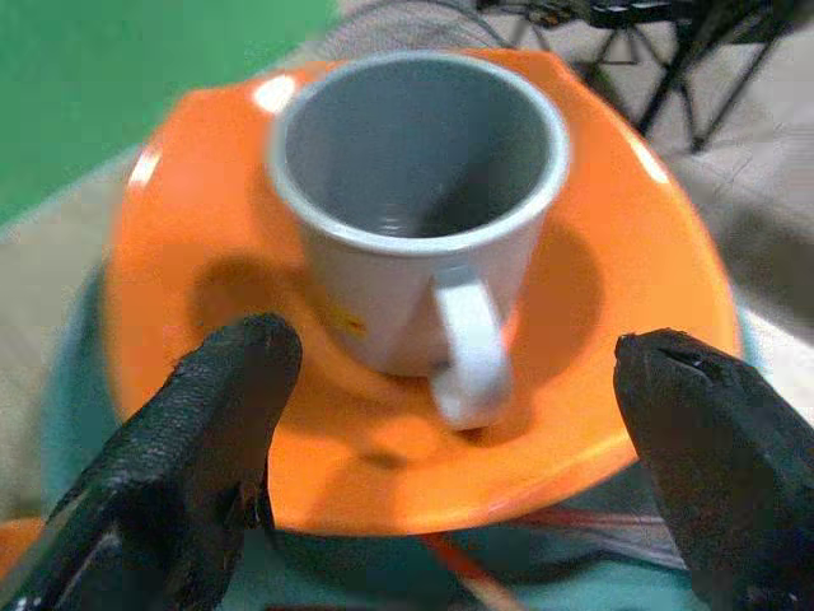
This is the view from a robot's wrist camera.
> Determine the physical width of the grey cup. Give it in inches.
3 inches.
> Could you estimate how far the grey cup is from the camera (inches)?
8 inches.
